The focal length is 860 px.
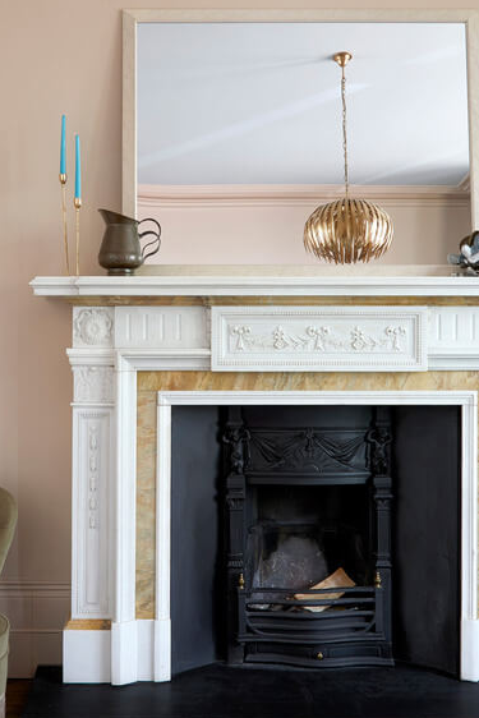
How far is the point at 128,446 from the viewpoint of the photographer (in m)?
3.07

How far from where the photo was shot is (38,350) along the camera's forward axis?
10.7 feet

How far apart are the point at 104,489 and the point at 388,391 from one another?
1.08 m

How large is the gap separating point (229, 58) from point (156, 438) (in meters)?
1.44

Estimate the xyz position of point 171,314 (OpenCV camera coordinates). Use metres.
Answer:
(-0.24, -0.16, 3.05)

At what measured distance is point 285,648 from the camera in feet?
10.7

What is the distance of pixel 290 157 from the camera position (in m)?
3.19

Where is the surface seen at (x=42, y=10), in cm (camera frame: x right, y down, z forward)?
(-75, -133, 319)

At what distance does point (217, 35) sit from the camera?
320 cm

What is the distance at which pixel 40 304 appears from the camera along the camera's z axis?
3238mm

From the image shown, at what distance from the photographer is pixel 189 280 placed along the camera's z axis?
9.74ft

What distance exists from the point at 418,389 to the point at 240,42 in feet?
4.72

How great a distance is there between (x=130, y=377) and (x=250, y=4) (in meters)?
1.49

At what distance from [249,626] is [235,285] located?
1272mm

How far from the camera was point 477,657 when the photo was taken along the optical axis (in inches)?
126

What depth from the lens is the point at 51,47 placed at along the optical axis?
3.19 meters

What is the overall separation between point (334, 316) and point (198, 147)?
812mm

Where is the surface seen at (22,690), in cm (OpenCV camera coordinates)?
(-79, 120, 312)
